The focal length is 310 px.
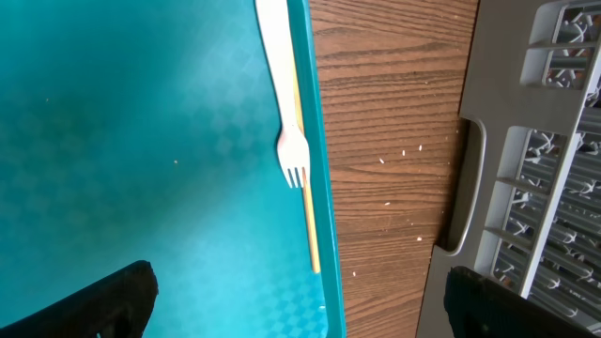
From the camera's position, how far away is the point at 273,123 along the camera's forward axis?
248 mm

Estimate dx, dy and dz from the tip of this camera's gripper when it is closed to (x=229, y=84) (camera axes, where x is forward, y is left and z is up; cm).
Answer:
(13.3, 5.3, 9.8)

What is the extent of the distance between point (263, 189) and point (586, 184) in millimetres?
289

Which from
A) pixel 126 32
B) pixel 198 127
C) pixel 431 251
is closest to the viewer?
pixel 126 32

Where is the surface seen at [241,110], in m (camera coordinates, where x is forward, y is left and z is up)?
(0.237, 0.047, 0.046)

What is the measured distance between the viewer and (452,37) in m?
0.282

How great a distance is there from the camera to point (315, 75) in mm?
232

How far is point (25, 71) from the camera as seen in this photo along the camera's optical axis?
187mm

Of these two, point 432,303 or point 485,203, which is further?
point 432,303

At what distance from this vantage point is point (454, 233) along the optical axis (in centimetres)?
34.3

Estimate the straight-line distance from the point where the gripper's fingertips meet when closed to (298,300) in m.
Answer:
0.243

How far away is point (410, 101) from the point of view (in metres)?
0.289

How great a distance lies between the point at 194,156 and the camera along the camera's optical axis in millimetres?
236

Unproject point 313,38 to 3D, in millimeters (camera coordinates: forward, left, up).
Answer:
(241, -9, 104)

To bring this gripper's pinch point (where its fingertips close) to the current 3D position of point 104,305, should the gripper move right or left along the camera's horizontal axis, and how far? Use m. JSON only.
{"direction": "left", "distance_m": 0.045}

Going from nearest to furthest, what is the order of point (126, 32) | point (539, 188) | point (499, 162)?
1. point (126, 32)
2. point (539, 188)
3. point (499, 162)

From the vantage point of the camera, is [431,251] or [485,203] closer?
[485,203]

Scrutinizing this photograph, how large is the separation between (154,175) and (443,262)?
317 millimetres

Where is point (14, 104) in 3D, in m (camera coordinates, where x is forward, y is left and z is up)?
(0.190, 0.181, 0.041)

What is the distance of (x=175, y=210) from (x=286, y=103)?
124 mm

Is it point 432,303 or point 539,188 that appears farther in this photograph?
point 432,303

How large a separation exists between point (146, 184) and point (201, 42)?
113 millimetres

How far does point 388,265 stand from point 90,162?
0.305 meters

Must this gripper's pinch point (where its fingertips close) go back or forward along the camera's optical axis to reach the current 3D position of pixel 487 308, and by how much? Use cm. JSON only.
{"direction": "back", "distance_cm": 2.0}

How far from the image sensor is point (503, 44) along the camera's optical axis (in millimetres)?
262

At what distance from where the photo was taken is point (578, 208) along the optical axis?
308 mm

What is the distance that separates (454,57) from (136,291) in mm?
314
